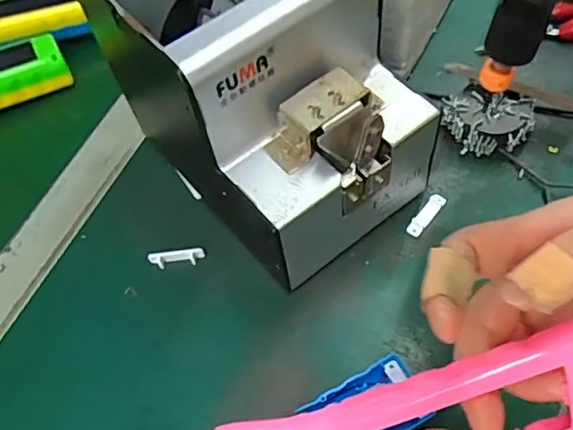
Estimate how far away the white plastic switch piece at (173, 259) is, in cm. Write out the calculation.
Endpoints: (149, 262), (206, 255)
Real size ≈ 3.9 cm
Apparent size = sqrt((206 - 149)^2 + (262 - 255)^2) = 57 px
Focal length ≈ 540 px
Depth = focal length * real size / apparent size = 540 * 3.9 / 57 = 36.9 cm
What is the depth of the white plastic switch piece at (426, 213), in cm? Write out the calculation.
Endpoints: (441, 195), (409, 235)
Real size ≈ 3.5 cm
Apparent size = sqrt((441 - 409)^2 + (235 - 195)^2) = 51 px
Depth = focal length * real size / apparent size = 540 * 3.5 / 51 = 37.1 cm
